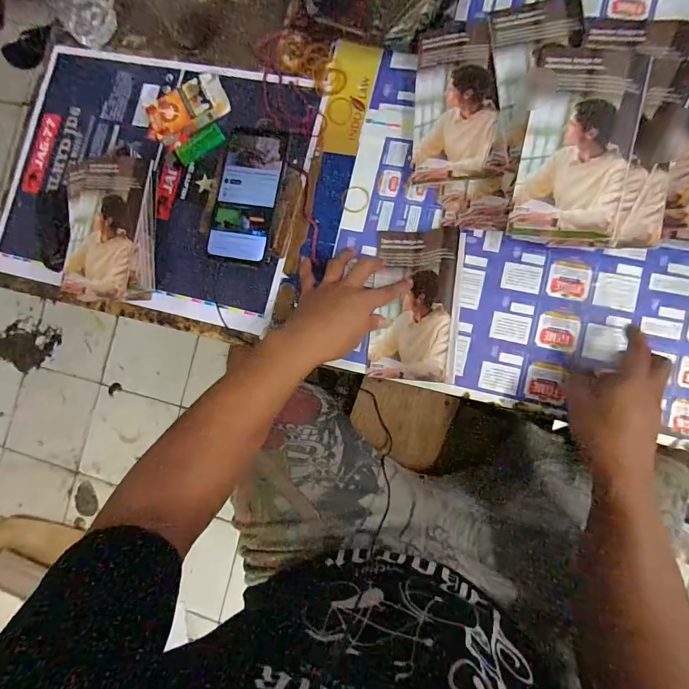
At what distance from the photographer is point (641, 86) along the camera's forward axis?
39.8 cm

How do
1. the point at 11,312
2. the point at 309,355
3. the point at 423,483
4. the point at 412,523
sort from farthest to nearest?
the point at 11,312
the point at 423,483
the point at 412,523
the point at 309,355

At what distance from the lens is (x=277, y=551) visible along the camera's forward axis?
41.6cm

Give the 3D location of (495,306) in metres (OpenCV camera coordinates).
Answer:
(0.174, -0.043, 0.463)

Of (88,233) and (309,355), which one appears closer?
(309,355)

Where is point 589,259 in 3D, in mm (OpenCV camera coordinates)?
(274, -94, 451)

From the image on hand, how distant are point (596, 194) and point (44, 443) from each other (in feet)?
5.34

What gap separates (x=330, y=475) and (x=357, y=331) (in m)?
0.17

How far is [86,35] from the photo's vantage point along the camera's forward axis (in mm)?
552

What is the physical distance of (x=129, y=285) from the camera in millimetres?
495

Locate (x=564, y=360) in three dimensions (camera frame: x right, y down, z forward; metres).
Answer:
(0.243, 0.018, 0.442)

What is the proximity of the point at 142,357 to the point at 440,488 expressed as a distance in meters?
1.18

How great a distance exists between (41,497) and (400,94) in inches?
69.35

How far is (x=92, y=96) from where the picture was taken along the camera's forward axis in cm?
56.4

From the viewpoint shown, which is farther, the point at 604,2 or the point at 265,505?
the point at 604,2

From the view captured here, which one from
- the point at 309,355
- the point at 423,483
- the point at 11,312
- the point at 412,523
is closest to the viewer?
the point at 309,355

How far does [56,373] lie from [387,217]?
1.40 metres

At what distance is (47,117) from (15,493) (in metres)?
1.44

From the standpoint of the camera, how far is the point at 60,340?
54.13 inches

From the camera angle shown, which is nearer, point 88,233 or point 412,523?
point 412,523

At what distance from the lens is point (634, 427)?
0.36m

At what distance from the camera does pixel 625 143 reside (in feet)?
1.31

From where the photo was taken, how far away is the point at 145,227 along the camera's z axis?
50.4cm
